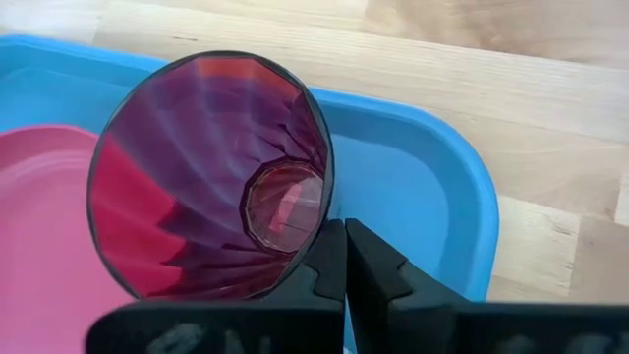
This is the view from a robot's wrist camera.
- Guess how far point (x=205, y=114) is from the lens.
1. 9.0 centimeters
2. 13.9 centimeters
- 2. 13.9 centimeters
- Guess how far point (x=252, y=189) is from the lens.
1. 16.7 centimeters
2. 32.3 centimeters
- 1. 16.7 centimeters
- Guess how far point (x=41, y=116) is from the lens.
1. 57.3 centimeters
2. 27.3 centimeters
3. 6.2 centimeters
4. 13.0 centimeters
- 2. 27.3 centimeters
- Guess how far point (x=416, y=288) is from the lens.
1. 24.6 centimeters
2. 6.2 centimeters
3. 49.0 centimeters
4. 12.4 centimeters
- 2. 6.2 centimeters
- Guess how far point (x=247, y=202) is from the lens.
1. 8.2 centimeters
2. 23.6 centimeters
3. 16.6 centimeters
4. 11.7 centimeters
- 3. 16.6 centimeters
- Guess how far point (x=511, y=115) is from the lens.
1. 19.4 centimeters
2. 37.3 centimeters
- 1. 19.4 centimeters
